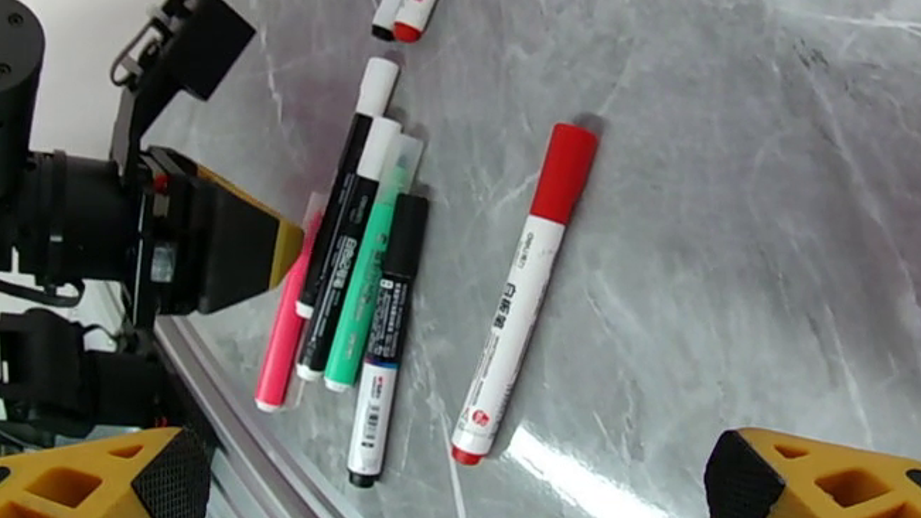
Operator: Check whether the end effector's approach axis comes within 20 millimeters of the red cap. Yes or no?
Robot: no
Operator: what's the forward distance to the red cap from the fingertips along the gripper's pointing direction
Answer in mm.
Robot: approximately 149 millimeters
